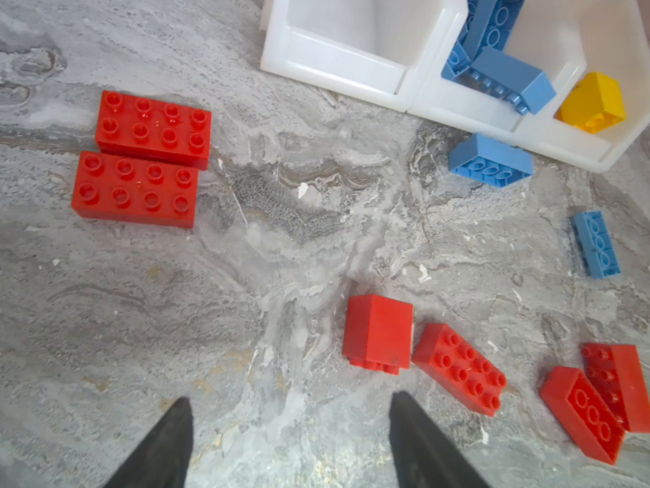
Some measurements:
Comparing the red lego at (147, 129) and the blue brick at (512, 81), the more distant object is the blue brick.
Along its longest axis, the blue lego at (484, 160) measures 0.070 meters.
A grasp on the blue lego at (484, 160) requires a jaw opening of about 0.040 meters.
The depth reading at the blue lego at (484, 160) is 0.270 meters.
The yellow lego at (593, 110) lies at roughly 0.283 meters from the camera.
